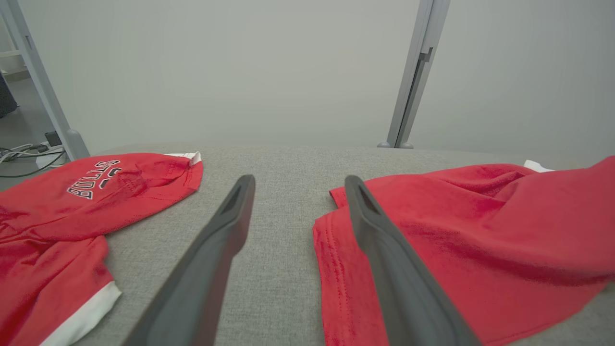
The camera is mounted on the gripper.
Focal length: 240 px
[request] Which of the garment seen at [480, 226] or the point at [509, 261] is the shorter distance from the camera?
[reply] The point at [509, 261]
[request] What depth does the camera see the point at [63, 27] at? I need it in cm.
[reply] 55.6 cm
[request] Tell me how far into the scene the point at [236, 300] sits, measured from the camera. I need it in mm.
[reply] 169 mm
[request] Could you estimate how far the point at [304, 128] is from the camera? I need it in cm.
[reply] 69.0 cm
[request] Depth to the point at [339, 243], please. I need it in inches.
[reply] 7.2 in
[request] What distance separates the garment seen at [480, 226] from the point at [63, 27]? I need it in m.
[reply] 0.944 m
